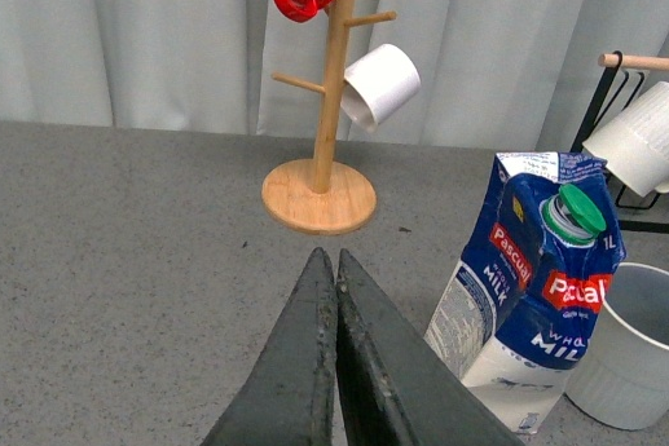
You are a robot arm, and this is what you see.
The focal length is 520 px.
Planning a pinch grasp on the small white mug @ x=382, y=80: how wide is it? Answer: 6.2 centimetres
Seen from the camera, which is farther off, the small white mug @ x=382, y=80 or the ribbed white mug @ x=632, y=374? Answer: the small white mug
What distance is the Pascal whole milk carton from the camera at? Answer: 29.4 centimetres
